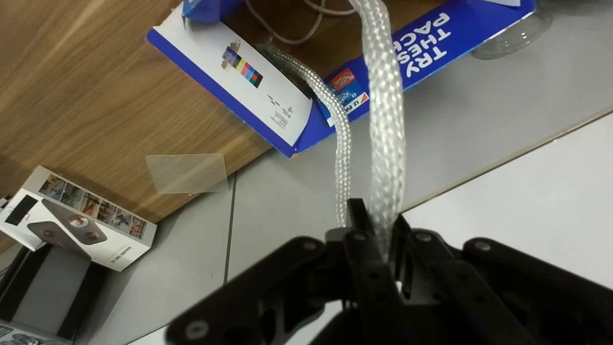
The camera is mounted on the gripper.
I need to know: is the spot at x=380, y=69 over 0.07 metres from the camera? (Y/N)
Y
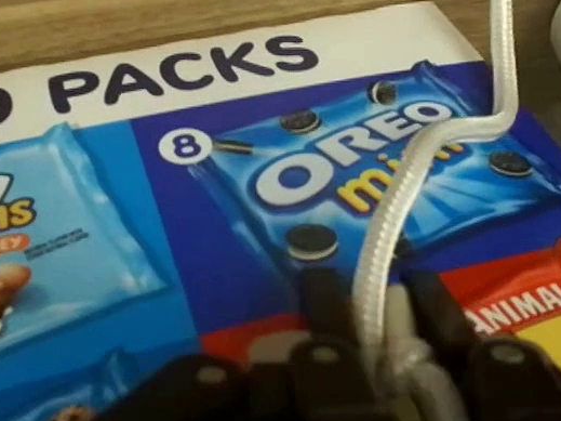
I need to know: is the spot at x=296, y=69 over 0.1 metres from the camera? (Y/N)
Y
